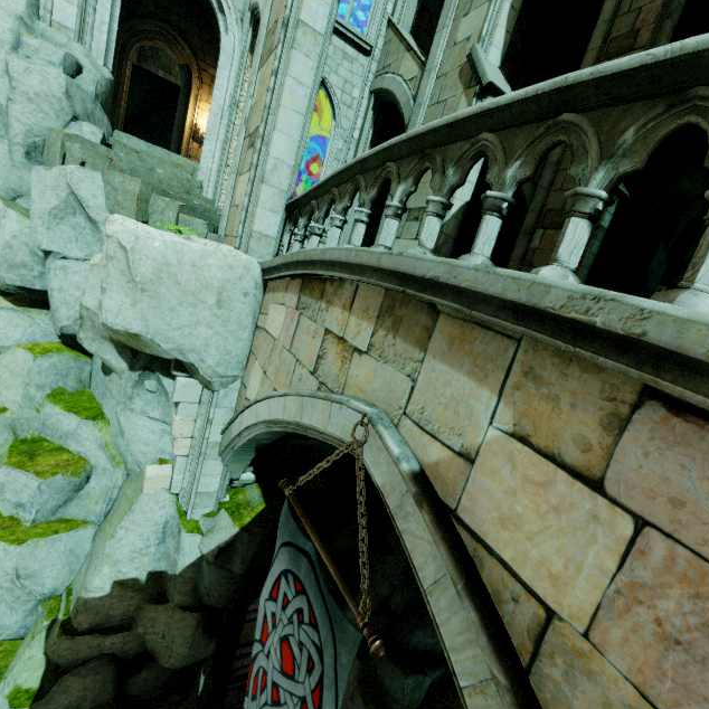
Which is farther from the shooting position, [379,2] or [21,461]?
[379,2]

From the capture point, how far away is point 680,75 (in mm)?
1790

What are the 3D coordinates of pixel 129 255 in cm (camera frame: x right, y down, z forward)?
(-326, -144, 519)

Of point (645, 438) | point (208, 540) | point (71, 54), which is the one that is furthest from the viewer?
point (71, 54)

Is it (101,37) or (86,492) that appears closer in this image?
(86,492)

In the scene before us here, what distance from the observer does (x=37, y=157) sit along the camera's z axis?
8239 mm

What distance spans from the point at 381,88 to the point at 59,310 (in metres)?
11.3

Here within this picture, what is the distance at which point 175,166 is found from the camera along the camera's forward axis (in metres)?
10.5

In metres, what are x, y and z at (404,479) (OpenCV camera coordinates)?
(0.36, 0.89, 2.55)

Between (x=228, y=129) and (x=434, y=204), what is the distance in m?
10.0

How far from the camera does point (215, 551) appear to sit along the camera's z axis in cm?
725

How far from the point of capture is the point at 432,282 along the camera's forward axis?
2636 mm

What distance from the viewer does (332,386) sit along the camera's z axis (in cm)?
401

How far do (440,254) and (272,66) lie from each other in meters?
4.96

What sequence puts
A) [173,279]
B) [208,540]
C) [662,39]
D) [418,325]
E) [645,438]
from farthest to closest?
[662,39], [208,540], [173,279], [418,325], [645,438]

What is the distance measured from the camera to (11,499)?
7.55 meters

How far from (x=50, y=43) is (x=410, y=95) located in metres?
8.65

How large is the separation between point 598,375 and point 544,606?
47.4 inches

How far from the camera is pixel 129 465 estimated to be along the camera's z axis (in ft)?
26.8

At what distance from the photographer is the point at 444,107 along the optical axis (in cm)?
881

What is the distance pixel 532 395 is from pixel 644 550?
2.68ft

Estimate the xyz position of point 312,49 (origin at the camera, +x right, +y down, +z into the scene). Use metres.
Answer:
(-0.70, -5.12, 6.00)

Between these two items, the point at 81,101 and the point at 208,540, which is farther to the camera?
the point at 81,101
